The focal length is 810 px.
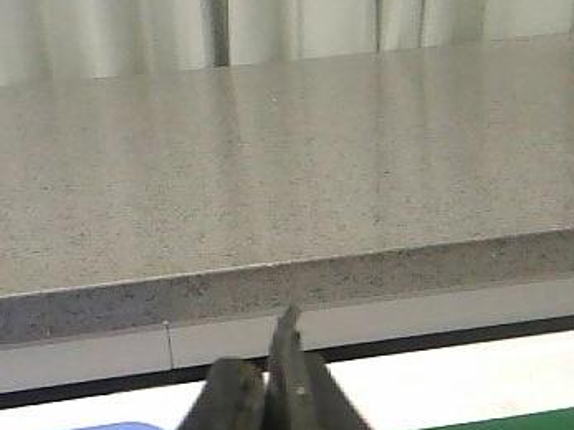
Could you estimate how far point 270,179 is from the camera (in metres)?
0.755

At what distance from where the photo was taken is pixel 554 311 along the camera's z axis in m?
0.658

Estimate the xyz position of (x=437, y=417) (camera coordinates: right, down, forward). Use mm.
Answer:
(105, 142, 571)

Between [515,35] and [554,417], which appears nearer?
[554,417]

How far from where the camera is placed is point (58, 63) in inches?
46.46

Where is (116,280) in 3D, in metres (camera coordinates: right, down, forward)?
(-0.124, 0.047, 0.584)

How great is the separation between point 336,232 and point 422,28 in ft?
2.215

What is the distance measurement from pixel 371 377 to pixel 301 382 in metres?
0.527

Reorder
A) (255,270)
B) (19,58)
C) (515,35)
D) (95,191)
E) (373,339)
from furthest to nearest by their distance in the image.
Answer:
(515,35), (19,58), (95,191), (373,339), (255,270)

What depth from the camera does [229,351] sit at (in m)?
0.622

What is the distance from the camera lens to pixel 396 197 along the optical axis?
0.693 m

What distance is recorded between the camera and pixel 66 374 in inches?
23.92

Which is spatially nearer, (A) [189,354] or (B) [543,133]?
(A) [189,354]

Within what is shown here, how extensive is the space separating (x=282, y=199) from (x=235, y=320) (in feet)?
0.457

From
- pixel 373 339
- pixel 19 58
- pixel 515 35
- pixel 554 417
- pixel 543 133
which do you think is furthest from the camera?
pixel 515 35

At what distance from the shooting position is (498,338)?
2.158 feet

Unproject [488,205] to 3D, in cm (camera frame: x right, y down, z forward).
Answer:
(16.4, -0.7, 66.4)

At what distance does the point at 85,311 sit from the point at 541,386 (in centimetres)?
33.6

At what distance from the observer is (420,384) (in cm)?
60.8

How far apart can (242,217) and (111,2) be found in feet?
1.923

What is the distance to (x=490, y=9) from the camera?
4.111 ft

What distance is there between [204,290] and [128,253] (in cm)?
7.4

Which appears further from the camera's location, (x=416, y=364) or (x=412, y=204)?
(x=412, y=204)
